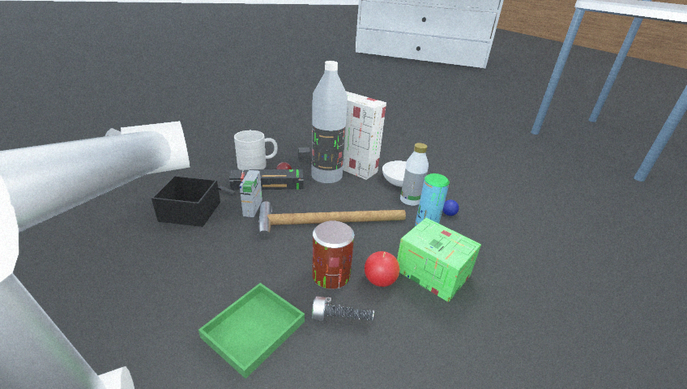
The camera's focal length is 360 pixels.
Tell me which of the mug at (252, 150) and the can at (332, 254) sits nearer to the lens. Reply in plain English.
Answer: Looks like the can.
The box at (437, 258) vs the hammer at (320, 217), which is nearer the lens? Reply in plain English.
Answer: The box, I think.
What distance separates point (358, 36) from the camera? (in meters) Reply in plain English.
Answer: It's about 2.340 m away.
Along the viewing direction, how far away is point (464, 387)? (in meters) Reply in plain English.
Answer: Point (464, 387) sits about 0.530 m away.
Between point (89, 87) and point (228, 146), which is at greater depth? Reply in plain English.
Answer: Farther: point (89, 87)
